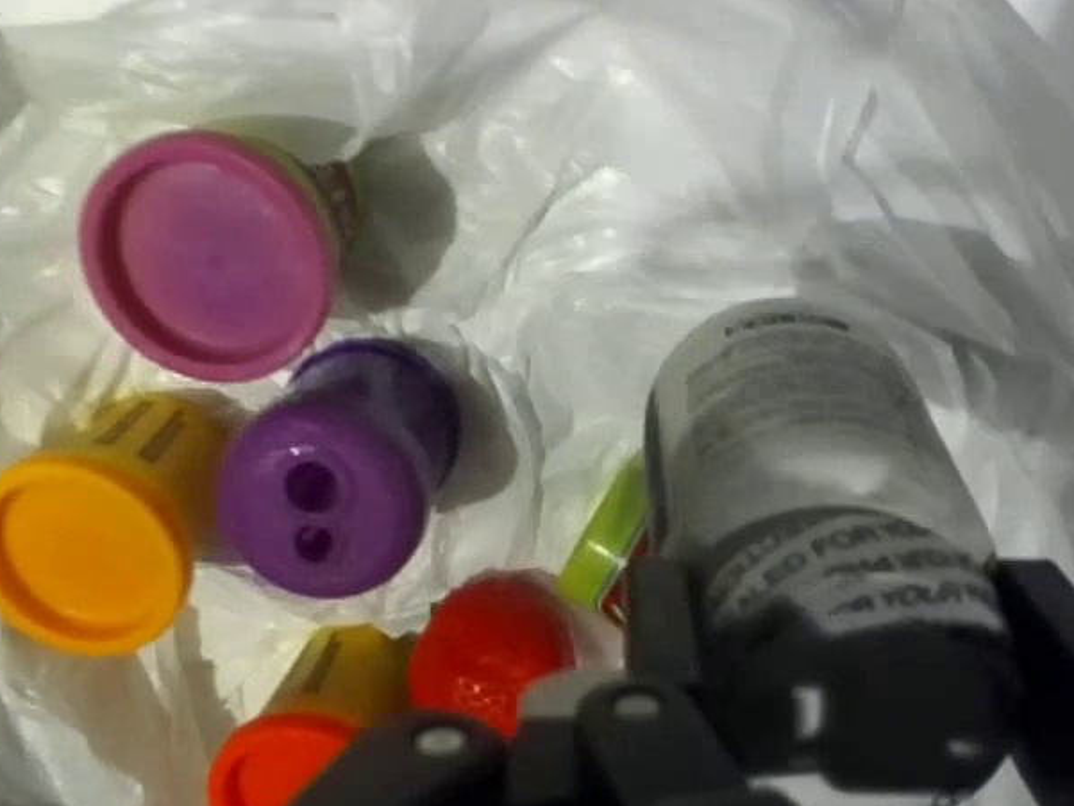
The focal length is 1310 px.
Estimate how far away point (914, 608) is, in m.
0.155
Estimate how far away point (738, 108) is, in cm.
27.1
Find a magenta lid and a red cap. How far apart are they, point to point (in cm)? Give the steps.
Magenta lid: at (209, 256), depth ≈ 26.2 cm
Red cap: at (272, 756), depth ≈ 32.6 cm
Gap in the image plane ≈ 11.4 cm
Depth gap = 32.6 − 26.2 = 6.4 cm
Distance = √(gap in the image plane² + depth gap²) = √(11.4² + 6.4²) = 13.1 cm
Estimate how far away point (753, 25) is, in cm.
25.6
